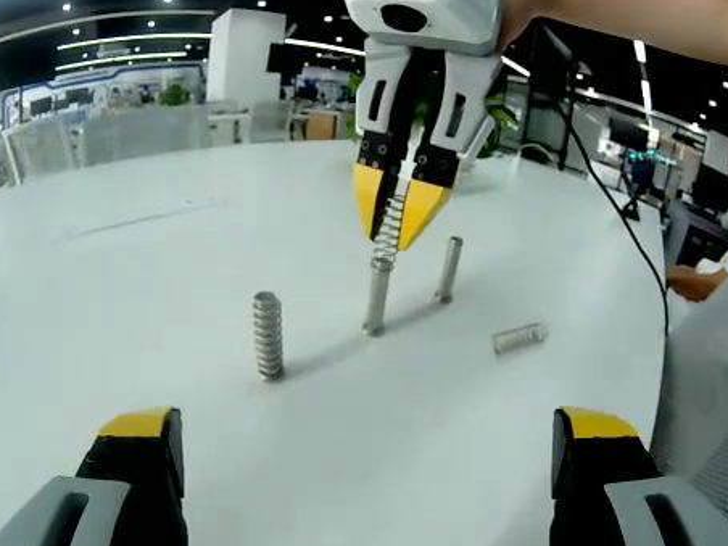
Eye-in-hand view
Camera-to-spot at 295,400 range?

19 cm

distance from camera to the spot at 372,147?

20 cm

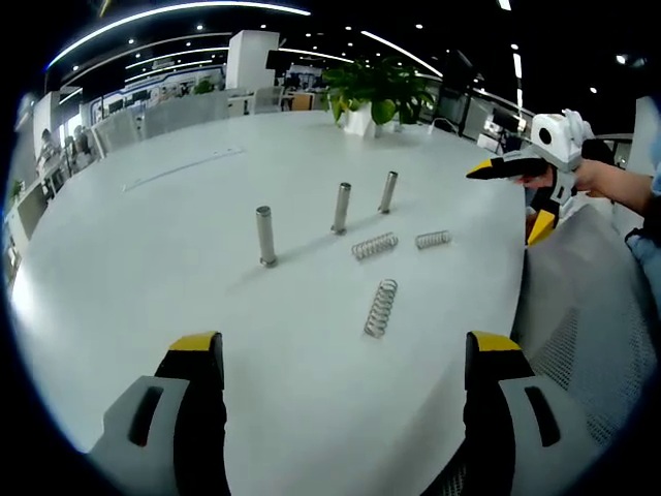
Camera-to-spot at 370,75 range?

50 cm

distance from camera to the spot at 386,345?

15 cm

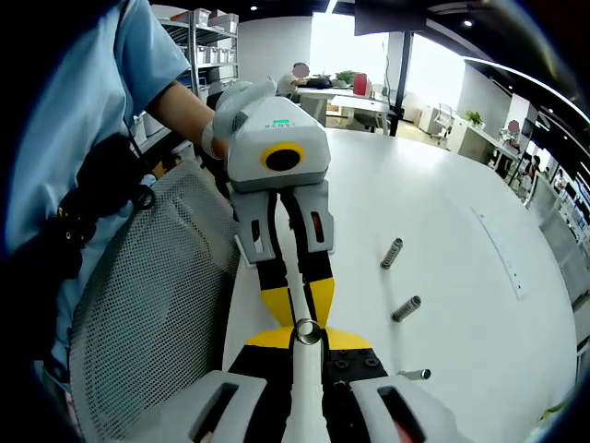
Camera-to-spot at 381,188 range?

42 cm

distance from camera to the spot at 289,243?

31 cm

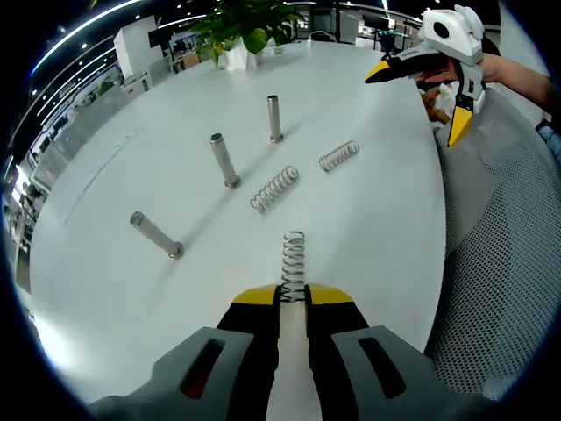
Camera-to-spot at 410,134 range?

23 cm

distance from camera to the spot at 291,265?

13 cm

